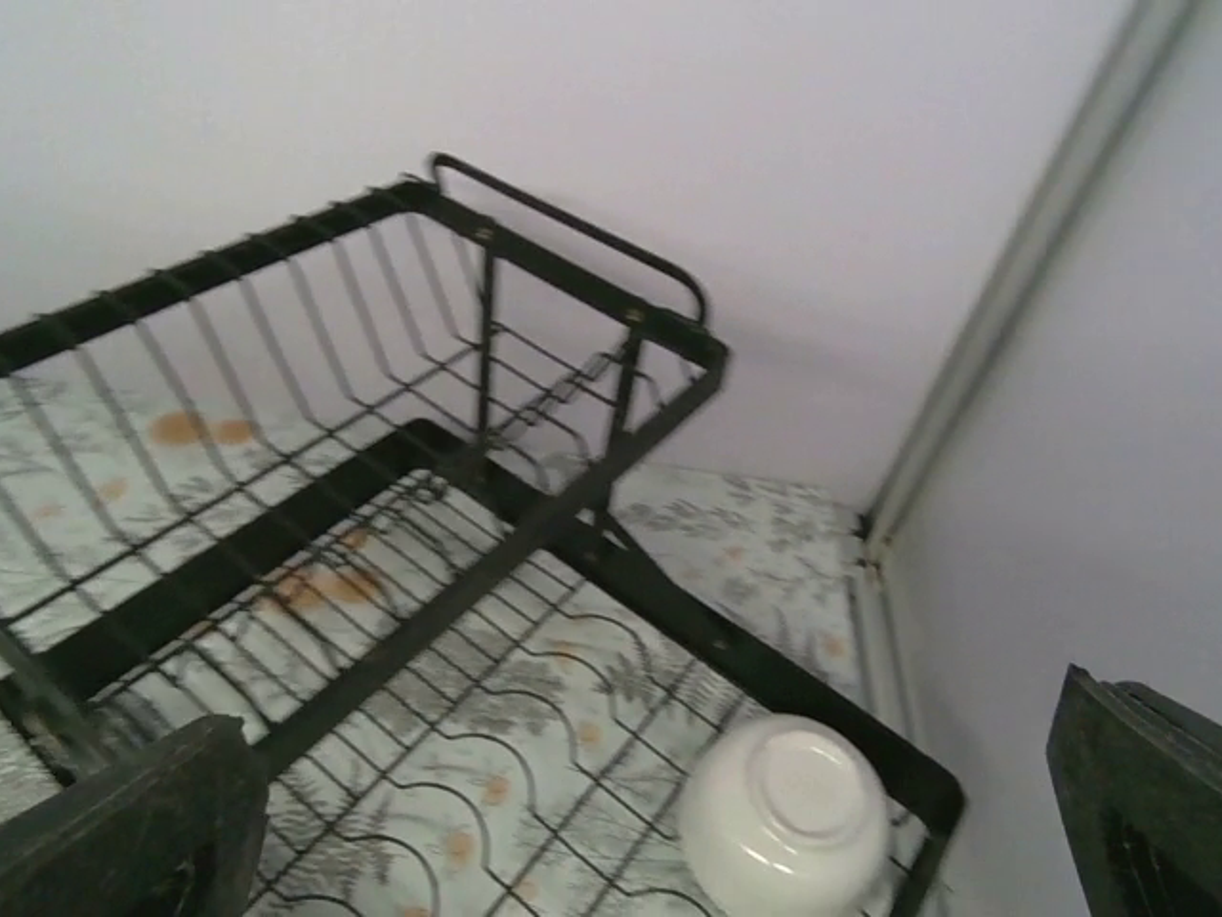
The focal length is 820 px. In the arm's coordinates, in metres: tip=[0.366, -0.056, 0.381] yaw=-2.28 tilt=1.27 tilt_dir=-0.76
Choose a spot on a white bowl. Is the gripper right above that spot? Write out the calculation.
White bowl: pixel (783, 812)
Spot straight below the gripper: below the image
Error right in the image ≈ 0.110 m
Error up in the image ≈ 0.130 m
Image right, in the arm's axes = (cos(yaw), sin(yaw)) = (cos(-2.28), sin(-2.28)) = (-0.651, -0.759)
Image up, in the arm's axes = (-sin(yaw), cos(yaw)) = (0.759, -0.651)
Move = error right * image right + error up * image up = 0.110 * (-0.651, -0.759) + 0.130 * (0.759, -0.651) = (0.027, -0.168) m
Target = tip + move = (0.366, -0.056) + (0.027, -0.168) = (0.393, -0.224) m
Length of the move = sqrt(0.027^2 + (-0.168)^2) = 0.170 m
Lined up (within 0.02 m)? 0.170 >= 0.02, so no
